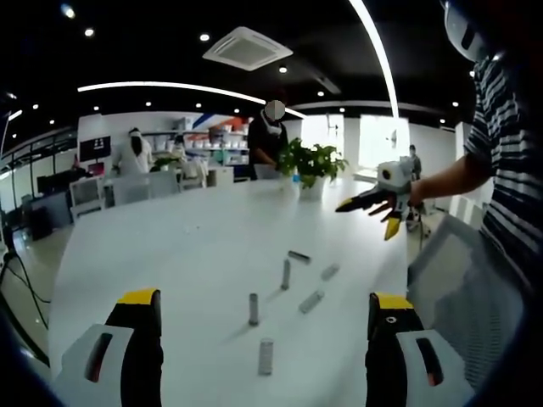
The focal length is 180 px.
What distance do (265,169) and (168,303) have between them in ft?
4.681

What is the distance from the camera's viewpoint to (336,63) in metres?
2.534

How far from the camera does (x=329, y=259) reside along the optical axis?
0.394 metres

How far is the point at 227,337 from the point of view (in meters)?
0.196

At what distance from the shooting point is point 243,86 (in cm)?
387.6

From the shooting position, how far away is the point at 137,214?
64.6 cm

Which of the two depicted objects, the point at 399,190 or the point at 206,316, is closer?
the point at 206,316

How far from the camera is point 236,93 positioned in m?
3.884

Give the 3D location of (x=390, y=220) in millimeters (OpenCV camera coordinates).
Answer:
(221, 17, 270)

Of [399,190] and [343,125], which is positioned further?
[343,125]

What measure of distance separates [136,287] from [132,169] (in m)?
2.027

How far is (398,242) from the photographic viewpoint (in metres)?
0.454

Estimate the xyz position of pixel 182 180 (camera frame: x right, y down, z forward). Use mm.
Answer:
(-1370, -485, 2619)

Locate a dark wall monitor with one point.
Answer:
[96,148]

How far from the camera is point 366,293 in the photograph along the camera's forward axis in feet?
0.888

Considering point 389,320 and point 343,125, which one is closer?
point 389,320

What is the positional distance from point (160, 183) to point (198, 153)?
13.011 feet

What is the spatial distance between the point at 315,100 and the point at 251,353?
573.8 cm
